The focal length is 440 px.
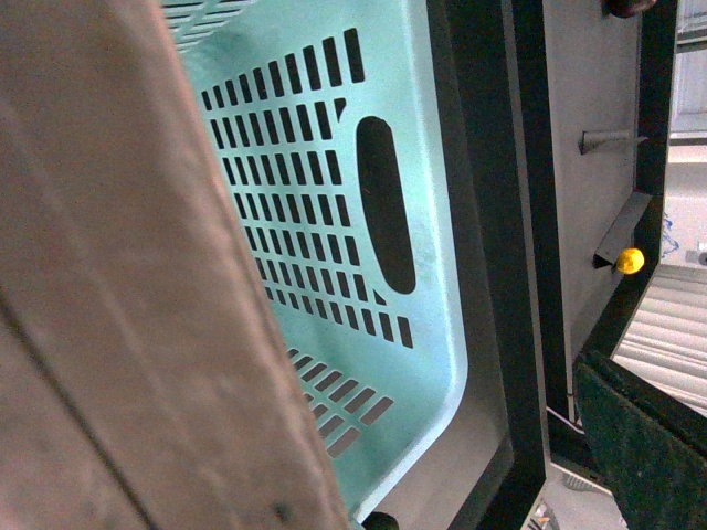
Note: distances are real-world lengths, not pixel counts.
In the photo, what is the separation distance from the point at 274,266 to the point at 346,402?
0.12m

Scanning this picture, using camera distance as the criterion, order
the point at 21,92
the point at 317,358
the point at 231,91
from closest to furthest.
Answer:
1. the point at 21,92
2. the point at 231,91
3. the point at 317,358

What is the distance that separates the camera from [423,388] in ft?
0.99

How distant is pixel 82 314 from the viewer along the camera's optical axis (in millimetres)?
72

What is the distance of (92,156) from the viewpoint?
7.0 centimetres

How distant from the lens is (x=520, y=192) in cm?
58.1

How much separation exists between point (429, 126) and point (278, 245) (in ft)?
0.51

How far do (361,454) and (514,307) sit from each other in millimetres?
478

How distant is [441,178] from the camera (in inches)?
9.34

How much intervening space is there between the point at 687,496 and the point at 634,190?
56.01 inches

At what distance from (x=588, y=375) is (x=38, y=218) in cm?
10.4

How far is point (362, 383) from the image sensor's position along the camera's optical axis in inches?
13.08

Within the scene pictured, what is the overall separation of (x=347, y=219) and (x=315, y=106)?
7.0 centimetres

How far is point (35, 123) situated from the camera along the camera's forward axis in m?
0.07

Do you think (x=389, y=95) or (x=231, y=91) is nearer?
(x=389, y=95)

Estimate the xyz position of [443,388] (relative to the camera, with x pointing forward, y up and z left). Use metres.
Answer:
(0.290, -0.077, -0.060)

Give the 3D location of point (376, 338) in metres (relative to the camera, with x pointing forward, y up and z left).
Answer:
(0.309, -0.047, -0.016)

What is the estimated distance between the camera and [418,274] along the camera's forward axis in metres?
0.26

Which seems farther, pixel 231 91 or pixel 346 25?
pixel 231 91

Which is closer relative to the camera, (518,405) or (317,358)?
(317,358)

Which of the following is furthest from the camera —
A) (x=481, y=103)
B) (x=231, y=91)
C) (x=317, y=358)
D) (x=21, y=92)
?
(x=481, y=103)

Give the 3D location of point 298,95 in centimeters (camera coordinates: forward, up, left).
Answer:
(25.8, 10.3, 3.2)

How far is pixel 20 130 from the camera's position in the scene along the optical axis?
0.213 ft
